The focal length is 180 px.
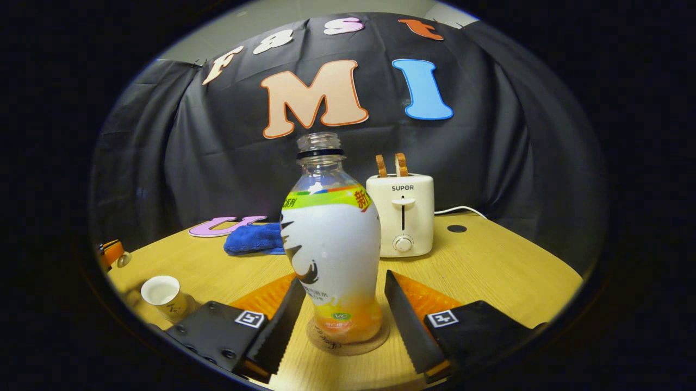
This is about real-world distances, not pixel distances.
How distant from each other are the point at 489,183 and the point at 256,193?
94.9 cm

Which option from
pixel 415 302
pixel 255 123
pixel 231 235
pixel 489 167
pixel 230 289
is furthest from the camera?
pixel 255 123

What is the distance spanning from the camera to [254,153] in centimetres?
63.0

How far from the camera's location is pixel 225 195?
715 millimetres

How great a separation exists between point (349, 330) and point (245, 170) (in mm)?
772

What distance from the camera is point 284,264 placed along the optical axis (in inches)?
13.00

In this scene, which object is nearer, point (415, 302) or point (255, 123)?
point (415, 302)

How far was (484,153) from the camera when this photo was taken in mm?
467

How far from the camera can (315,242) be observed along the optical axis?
0.08 meters

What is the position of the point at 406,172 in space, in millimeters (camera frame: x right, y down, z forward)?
(130, -72, 374)

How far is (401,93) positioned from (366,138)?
23.3cm

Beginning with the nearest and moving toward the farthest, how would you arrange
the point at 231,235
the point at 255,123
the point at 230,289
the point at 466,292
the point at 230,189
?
the point at 466,292
the point at 230,289
the point at 231,235
the point at 255,123
the point at 230,189

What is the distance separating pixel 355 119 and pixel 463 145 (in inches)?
15.12

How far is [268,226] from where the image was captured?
0.41 meters

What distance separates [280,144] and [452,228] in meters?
0.67

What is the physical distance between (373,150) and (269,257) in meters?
0.47

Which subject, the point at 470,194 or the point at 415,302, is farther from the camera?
the point at 470,194

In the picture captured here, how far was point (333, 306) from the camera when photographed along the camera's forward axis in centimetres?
10.1

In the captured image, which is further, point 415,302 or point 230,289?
point 230,289

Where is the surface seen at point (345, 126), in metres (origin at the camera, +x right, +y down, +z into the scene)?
(-0.012, -0.282, 0.536)

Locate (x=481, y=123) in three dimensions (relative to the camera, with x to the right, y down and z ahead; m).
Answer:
(0.480, -0.316, 0.435)

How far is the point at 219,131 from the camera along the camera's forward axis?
623 mm

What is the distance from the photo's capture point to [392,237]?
313mm
